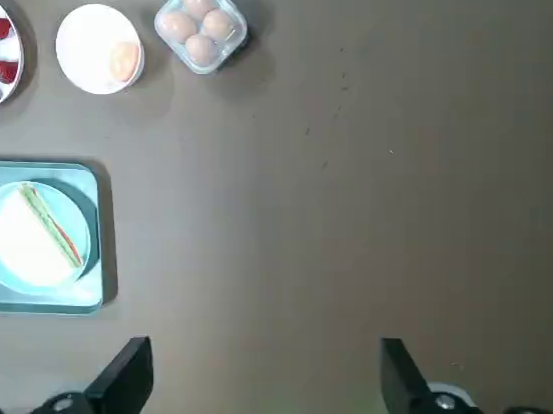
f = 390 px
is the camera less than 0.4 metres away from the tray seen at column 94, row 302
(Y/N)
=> N
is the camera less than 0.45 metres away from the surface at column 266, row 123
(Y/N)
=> N
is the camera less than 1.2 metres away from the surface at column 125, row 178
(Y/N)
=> Y
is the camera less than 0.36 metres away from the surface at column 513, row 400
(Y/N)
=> N
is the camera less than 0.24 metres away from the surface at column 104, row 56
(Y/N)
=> N
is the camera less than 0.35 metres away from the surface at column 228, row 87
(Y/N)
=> N
